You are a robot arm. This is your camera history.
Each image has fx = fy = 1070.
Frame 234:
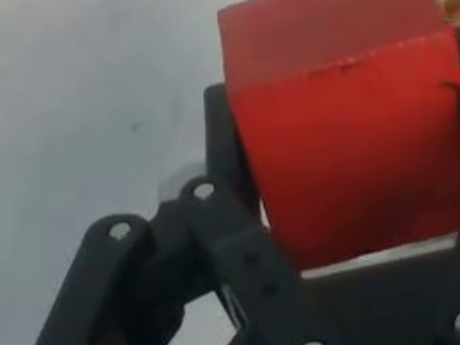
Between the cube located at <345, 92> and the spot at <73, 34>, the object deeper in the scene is the spot at <73, 34>.
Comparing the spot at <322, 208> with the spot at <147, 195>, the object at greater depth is the spot at <147, 195>.
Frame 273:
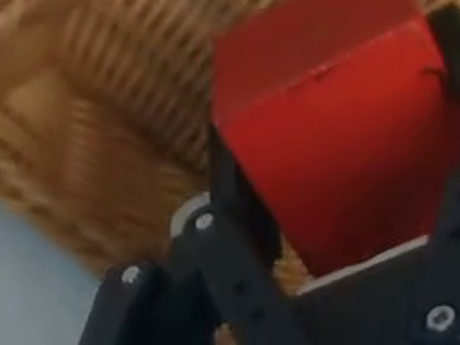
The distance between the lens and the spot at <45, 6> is 29.6 cm.
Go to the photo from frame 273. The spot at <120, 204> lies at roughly 33.0 cm from the camera.
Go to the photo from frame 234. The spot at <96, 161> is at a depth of 41.2 cm.
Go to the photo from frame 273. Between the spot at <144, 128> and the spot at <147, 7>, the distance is 4.0 cm.
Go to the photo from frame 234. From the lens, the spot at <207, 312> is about 45.1 cm away.
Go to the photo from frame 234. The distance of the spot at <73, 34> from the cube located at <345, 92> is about 20.7 cm.
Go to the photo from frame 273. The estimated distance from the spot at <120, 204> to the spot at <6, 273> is 7.6 cm.
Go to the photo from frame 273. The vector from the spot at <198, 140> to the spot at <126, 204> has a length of 4.4 cm.
